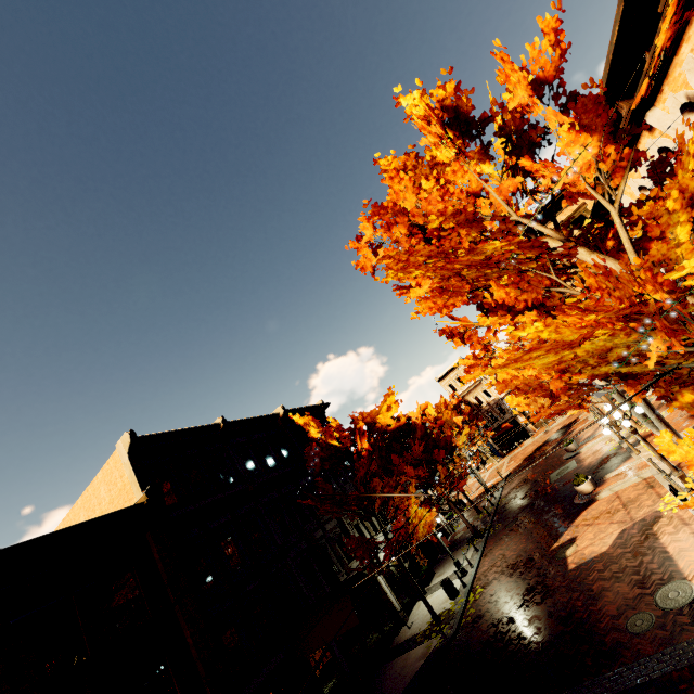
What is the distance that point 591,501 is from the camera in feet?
54.7

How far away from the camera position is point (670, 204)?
3.72 m

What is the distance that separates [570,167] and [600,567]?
13.7 metres

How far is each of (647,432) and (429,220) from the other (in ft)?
72.8

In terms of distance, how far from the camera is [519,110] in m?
4.93

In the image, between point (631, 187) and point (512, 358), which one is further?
point (631, 187)

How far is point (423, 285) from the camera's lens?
8.03m

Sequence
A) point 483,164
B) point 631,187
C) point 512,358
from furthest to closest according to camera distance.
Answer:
point 631,187, point 483,164, point 512,358

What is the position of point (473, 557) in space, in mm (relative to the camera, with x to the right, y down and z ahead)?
(7583, 12660, 20828)

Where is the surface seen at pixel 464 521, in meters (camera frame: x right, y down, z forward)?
(8.26, 12.23, 24.38)

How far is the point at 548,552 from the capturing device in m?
15.3

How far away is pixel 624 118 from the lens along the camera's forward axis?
305 inches

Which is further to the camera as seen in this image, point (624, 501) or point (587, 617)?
point (624, 501)

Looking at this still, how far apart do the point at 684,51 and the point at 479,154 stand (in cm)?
425

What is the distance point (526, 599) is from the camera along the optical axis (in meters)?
13.3

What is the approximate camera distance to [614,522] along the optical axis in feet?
45.2

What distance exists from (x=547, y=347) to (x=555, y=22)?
3808 millimetres

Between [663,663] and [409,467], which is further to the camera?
[409,467]

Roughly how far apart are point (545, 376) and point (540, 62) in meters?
4.19

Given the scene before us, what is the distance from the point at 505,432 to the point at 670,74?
50.8 metres

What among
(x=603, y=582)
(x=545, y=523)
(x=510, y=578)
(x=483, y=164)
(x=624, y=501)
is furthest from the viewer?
(x=545, y=523)

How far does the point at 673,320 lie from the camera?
3.49 m

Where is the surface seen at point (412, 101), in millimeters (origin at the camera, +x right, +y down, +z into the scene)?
(1053, -3943, 5570)
